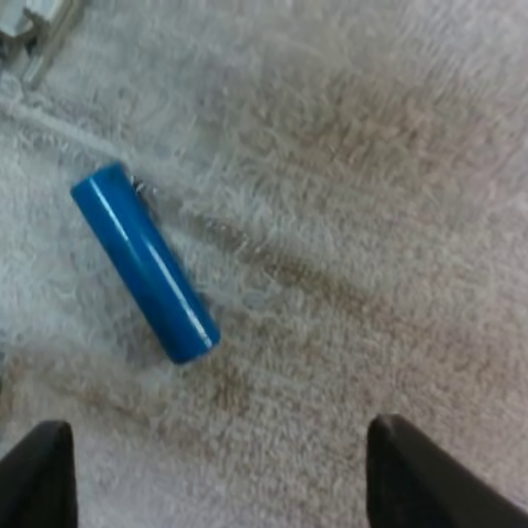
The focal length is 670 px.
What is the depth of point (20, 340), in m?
0.216
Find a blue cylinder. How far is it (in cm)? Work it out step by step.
Pixel: (113, 209)
Opposite edges: (93, 175), (200, 356)
Apparent size = sqrt((200 - 93)^2 + (356 - 175)^2) = 210 px
Real size ≈ 6.4 cm
Depth = focal length * real size / apparent size = 670 * 6.4 / 210 = 20.4 cm
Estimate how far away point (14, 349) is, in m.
0.216
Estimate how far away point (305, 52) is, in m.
0.220
